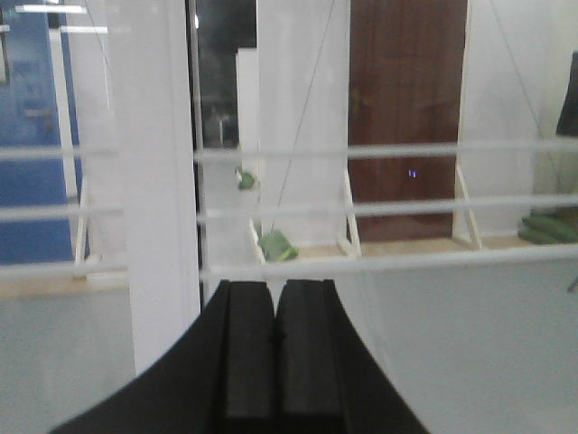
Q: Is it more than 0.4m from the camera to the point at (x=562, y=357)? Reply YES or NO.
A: YES
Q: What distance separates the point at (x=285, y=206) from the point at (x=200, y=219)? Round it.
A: 0.10m
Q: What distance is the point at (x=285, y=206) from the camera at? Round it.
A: 0.53m
